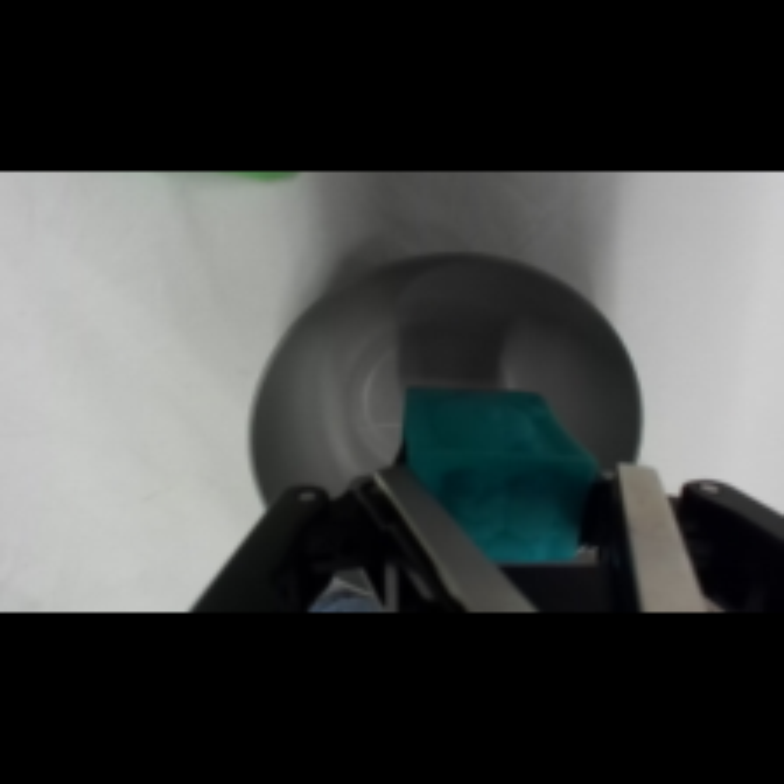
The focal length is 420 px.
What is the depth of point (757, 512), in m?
0.098
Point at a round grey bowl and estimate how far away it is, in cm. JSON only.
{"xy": [327, 411], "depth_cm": 22.6}
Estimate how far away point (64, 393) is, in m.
0.238
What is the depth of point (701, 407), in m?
0.239
